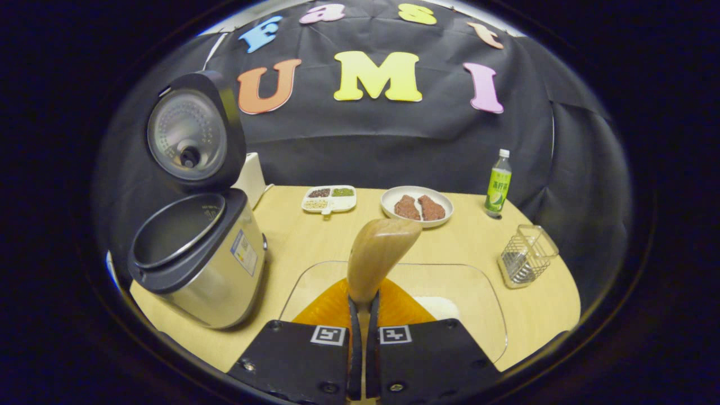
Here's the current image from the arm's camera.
### How far away from the viewer does the light brown wooden spoon at x=378, y=253 sit? [cm] Number only.
8.6

### For this image, determine the depth of the pale wood table at x=292, y=235. [cm] Number only.
38.4

### Need the farther of the surface at x=488, y=198 and the surface at x=425, y=172 from the camera.
surface at x=425, y=172

### How far off is the small green drink bottle at x=498, y=185 from whoever took this picture? [cm] Number only.
39.7

### Which lies at a shorter distance from the camera: the surface at x=241, y=280 or the surface at x=302, y=234?
surface at x=241, y=280

